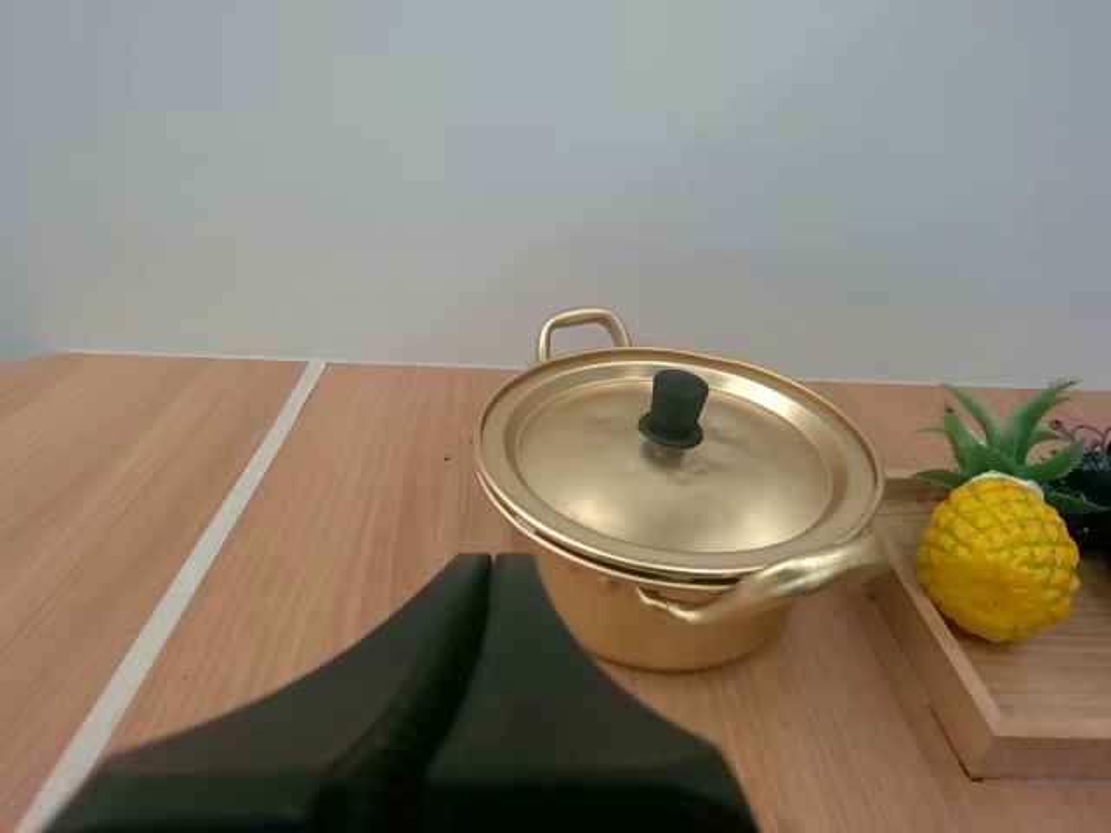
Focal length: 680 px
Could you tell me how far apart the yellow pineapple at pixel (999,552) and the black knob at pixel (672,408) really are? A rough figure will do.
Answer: 0.14 m
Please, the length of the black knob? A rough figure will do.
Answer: 0.03 m
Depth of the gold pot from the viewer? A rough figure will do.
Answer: 0.24 m
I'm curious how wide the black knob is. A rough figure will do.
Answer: 0.02 m
